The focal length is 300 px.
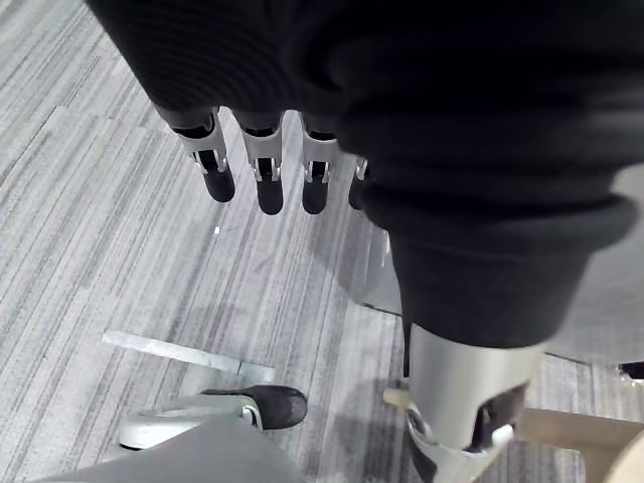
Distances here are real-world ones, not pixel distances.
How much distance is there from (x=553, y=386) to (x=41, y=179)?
1070mm

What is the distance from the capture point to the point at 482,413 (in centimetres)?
7.0

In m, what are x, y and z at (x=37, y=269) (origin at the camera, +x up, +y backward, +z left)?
(-0.032, -0.542, 0.525)

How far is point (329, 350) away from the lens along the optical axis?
543 mm

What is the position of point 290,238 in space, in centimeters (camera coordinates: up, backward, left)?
(2.5, -61.1, 8.0)

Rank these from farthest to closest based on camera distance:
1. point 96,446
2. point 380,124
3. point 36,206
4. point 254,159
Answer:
point 36,206 → point 96,446 → point 254,159 → point 380,124

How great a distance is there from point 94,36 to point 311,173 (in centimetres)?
96.6

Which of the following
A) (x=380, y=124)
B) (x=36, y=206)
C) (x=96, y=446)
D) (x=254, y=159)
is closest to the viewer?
(x=380, y=124)

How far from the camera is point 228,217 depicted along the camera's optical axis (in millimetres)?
615

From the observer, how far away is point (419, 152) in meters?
0.048

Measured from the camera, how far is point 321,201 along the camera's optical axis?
18.5 centimetres

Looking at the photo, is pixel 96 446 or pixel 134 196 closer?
pixel 96 446

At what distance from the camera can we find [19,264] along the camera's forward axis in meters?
0.541

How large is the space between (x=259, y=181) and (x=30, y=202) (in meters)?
0.679

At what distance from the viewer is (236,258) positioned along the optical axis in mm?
586

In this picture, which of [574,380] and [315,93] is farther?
[574,380]

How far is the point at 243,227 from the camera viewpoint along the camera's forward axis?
2.000 ft

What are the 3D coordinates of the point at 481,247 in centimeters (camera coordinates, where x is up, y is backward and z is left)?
(0.1, -4.8, -2.4)

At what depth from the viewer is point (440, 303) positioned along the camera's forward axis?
0.190 feet

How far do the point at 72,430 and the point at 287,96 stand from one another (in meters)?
0.637

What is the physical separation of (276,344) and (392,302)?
232 millimetres

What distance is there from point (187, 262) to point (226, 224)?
0.337 feet

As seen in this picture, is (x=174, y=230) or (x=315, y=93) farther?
(x=174, y=230)
